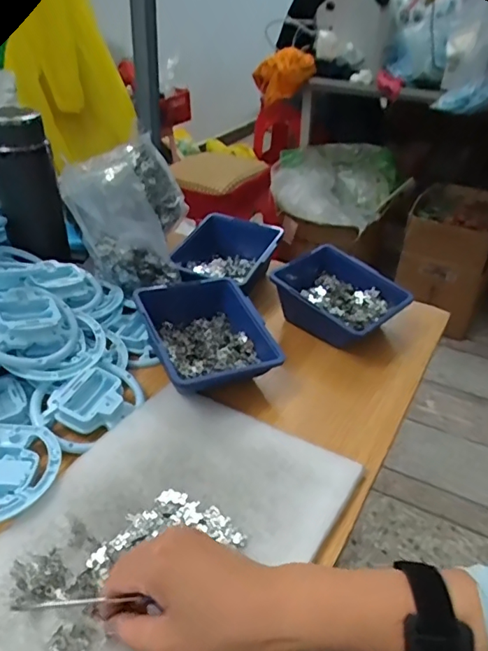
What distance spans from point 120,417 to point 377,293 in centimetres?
33.3

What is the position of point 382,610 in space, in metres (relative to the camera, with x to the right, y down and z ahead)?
(0.079, 0.162, 0.292)

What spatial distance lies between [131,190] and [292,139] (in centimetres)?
162.8

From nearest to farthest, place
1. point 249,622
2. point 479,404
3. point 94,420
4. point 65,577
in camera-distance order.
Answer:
point 249,622 → point 65,577 → point 94,420 → point 479,404

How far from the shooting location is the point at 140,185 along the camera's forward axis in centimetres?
66.9

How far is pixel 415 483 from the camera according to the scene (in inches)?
50.59

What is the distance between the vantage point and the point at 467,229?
58.76 inches

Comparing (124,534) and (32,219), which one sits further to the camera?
(32,219)

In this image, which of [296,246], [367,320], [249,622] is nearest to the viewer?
[249,622]

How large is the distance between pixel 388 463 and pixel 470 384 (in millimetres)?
424

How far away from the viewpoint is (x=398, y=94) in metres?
1.653

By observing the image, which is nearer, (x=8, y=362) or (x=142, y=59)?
(x=8, y=362)

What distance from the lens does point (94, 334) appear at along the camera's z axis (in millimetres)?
547

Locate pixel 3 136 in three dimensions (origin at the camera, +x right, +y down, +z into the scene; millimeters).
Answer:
(-270, -213, 577)

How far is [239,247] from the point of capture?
0.736 m

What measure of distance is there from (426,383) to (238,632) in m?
1.376

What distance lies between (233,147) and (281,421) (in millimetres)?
2140

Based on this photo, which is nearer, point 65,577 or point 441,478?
point 65,577

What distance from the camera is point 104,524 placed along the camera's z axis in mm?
401

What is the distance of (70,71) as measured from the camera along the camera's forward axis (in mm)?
1701

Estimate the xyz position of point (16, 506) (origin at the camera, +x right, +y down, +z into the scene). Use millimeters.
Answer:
(-179, 142, 404)

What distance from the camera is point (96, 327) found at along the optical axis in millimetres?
549

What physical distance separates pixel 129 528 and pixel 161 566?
11.4cm
